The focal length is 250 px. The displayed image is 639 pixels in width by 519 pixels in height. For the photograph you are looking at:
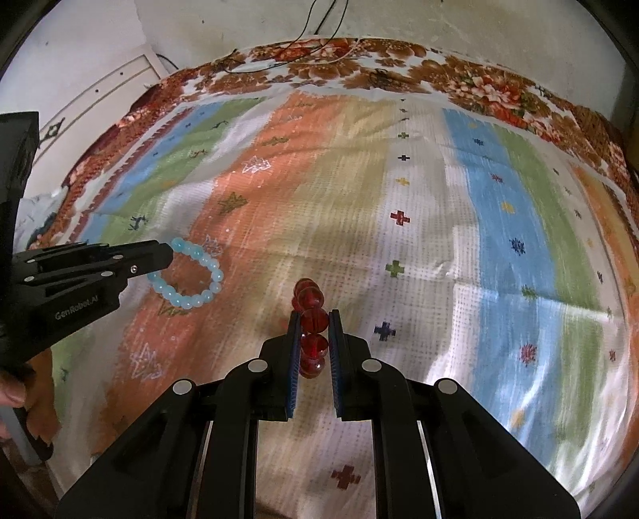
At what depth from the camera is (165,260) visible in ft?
0.49

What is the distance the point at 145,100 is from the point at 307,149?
84.5cm

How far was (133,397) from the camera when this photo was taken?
0.15 metres

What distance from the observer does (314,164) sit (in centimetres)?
29.5

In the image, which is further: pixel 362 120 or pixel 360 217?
pixel 362 120

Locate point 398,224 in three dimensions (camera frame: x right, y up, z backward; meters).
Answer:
(0.076, 0.035, -0.225)

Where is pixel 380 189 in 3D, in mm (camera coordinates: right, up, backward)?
(67, 78, -255)

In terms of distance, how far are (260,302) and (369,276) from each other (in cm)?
9.3

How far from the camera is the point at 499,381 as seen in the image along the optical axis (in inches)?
5.48

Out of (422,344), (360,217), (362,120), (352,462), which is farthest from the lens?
(362,120)

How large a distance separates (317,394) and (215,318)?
0.11 meters

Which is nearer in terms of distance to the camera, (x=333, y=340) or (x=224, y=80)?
(x=333, y=340)

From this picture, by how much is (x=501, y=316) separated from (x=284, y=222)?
225 mm

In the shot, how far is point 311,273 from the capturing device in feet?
0.69

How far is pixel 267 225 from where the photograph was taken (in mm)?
245

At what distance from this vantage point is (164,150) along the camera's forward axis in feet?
1.26

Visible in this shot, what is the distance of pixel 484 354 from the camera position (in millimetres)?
153
